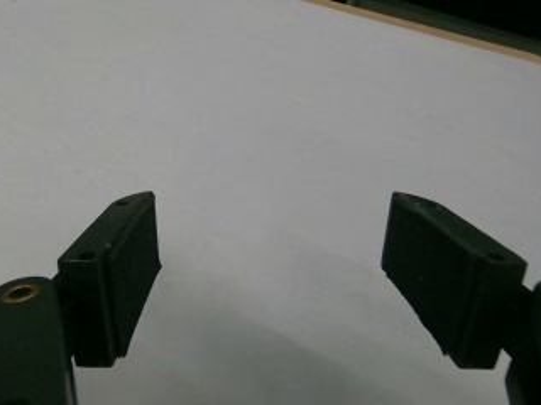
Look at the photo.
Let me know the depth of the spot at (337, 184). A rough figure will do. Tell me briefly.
The spot at (337, 184) has a depth from the camera of 18 centimetres.
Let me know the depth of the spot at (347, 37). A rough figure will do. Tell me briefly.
The spot at (347, 37) has a depth from the camera of 31 centimetres.
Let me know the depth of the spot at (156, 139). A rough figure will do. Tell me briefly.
The spot at (156, 139) has a depth from the camera of 18 centimetres.
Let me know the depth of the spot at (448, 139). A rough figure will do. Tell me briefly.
The spot at (448, 139) has a depth from the camera of 23 centimetres.
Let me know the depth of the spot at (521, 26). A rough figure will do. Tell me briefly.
The spot at (521, 26) has a depth from the camera of 140 centimetres.
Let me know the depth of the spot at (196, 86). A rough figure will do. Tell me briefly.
The spot at (196, 86) has a depth from the camera of 22 centimetres.
